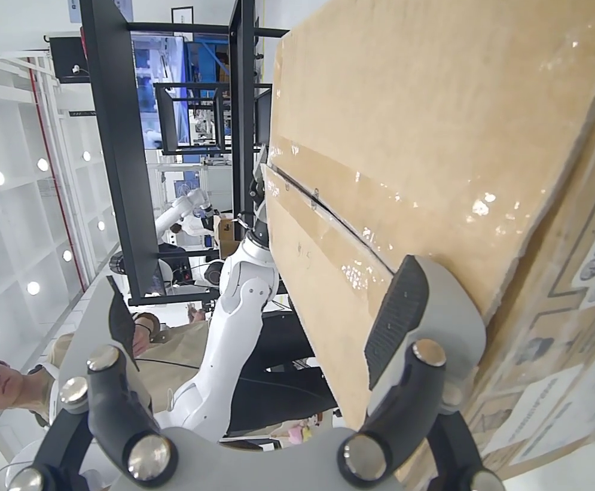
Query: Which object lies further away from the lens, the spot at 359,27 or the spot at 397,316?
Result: The spot at 359,27.
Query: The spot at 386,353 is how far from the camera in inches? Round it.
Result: About 3 inches.
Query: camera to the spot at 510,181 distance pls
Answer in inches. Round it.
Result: About 3 inches.
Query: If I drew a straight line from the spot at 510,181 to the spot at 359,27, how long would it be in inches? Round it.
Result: About 4 inches.
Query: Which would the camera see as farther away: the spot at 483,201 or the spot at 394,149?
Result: The spot at 394,149.
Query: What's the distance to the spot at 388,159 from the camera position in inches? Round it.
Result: About 5 inches.
